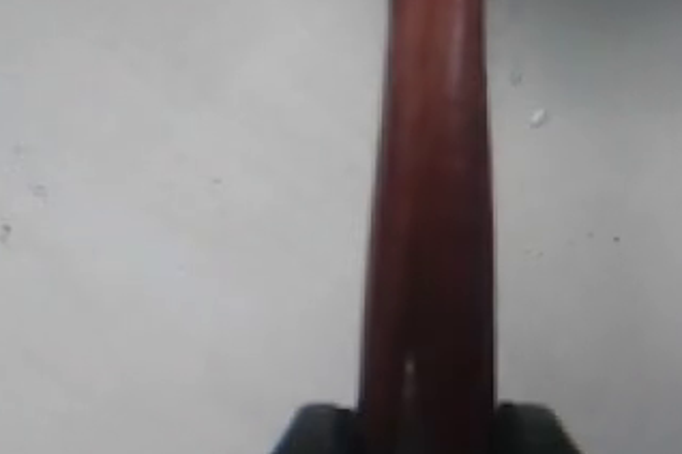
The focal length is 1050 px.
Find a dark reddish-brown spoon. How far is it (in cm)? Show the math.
Position in the image: (427, 313)
Opposite edges: (378, 167), (490, 167)
Apparent size = 490 - 378 = 112 px
Actual size ≈ 1.2 cm
Distance from the camera = focal length · actual size / apparent size = 1050 · 1.2 / 112 = 11.2 cm
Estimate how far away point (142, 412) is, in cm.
23.5
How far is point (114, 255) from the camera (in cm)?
21.7
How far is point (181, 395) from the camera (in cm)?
23.6
